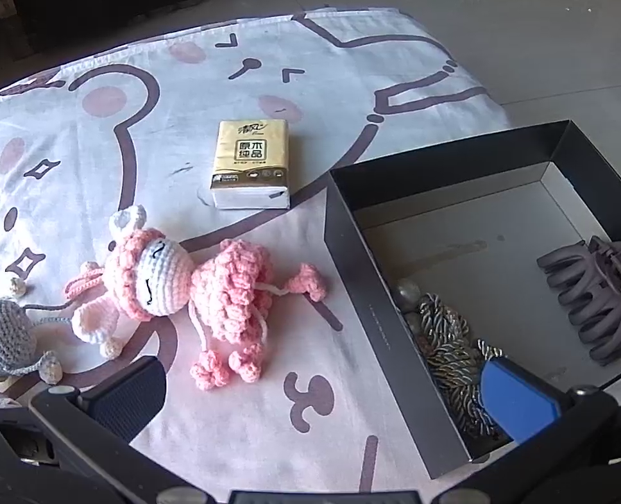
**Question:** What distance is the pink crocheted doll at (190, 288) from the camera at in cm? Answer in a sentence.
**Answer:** The z-distance from the camera to the pink crocheted doll at (190, 288) is 27.4 cm.

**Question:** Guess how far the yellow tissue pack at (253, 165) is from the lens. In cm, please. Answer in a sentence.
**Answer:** The depth of the yellow tissue pack at (253, 165) is 33.3 cm.

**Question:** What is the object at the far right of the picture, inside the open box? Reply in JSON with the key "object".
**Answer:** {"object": "hair claw clip"}

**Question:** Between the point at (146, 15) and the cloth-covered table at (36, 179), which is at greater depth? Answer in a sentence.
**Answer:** Of the point at (146, 15) and the cloth-covered table at (36, 179), the one farther from the camera is the point at (146, 15).

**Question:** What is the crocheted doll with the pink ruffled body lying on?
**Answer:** A light cloth with cartoon drawings

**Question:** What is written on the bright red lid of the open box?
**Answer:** No red lid is visible; the box is black and open.

